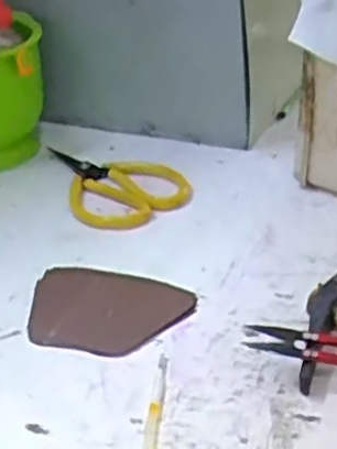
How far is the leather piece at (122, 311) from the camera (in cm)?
53.2
